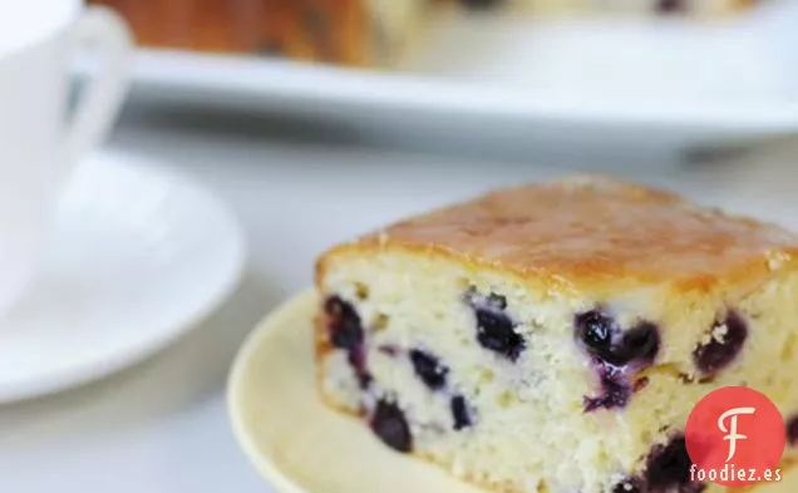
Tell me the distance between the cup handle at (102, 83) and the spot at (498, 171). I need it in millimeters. around 168 mm
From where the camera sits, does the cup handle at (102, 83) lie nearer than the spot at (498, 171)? yes
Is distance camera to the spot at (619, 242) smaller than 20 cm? no
